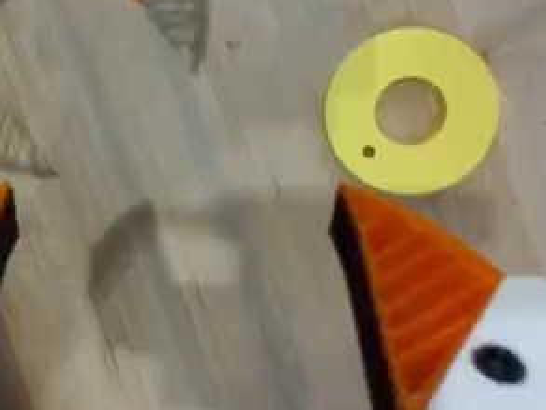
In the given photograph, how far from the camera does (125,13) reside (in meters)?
0.385

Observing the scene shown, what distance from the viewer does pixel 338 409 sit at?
0.403 metres

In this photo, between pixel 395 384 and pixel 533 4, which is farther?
pixel 533 4

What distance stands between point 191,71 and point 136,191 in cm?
7.6

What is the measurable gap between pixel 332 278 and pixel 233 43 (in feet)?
0.476

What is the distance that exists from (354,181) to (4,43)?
220mm

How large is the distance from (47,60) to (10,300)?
147mm

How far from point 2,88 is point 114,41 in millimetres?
73

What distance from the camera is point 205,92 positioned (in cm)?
38.9

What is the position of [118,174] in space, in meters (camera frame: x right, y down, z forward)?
(-0.091, -0.018, 0.391)

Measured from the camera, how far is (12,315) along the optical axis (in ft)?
1.297

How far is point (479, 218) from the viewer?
399mm

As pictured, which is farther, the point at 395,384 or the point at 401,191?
the point at 401,191

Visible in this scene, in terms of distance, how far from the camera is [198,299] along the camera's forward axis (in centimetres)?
39.7

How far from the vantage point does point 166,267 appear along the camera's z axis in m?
0.395

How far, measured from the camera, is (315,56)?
0.390 meters

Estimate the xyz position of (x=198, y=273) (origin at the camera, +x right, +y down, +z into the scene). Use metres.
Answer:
(-0.044, 0.040, 0.396)

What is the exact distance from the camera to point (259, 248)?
396 millimetres

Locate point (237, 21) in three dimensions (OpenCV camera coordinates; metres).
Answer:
(-0.021, -0.105, 0.387)

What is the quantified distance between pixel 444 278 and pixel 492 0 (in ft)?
0.937

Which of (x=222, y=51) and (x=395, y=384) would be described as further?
(x=222, y=51)
